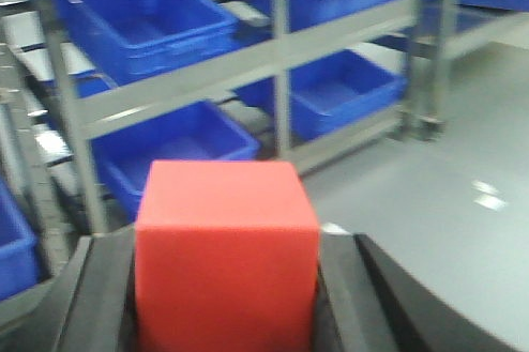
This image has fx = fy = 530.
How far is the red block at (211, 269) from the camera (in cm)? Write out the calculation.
Physical size ≈ 3.2 cm
Endpoints: (135, 269), (317, 269)
Apparent size = 317 - 135 = 182 px
Depth = focal length * physical size / apparent size = 530 * 3.2 / 182 = 9.3 cm
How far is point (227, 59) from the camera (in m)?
1.417
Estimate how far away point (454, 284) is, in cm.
139.3
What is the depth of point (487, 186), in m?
1.751
